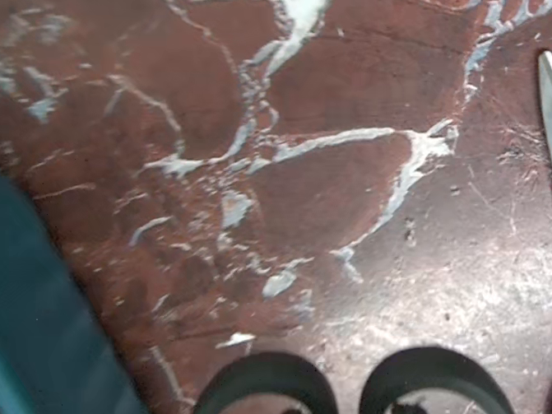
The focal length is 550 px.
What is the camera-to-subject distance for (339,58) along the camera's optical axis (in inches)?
7.34

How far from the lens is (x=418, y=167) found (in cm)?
19.5

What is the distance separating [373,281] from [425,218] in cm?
3.0

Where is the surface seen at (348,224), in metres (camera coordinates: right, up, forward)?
(0.028, -0.005, 0.205)

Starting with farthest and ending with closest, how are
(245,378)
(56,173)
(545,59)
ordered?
(56,173), (545,59), (245,378)

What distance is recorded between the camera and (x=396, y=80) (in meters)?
0.19

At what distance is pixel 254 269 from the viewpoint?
0.22 meters

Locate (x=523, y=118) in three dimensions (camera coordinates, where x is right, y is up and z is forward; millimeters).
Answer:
(89, 29, 185)

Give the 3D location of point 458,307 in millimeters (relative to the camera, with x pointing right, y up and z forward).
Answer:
(71, -35, 211)

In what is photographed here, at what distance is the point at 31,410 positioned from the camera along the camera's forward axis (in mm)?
164

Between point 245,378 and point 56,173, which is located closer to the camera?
point 245,378

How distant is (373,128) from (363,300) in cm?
6.2

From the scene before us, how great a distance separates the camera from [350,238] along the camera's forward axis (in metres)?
0.21

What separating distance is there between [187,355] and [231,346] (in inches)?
0.68

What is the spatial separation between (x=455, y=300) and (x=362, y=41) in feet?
0.32

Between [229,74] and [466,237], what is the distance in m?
0.10

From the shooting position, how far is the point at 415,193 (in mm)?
198

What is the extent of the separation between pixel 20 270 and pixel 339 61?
0.12 meters

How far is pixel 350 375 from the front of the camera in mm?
225

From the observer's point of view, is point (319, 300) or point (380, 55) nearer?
point (380, 55)

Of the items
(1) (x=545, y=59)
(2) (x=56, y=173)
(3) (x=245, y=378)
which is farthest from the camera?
(2) (x=56, y=173)

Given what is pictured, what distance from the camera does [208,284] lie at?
22.0 centimetres

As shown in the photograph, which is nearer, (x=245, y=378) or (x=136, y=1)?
(x=245, y=378)
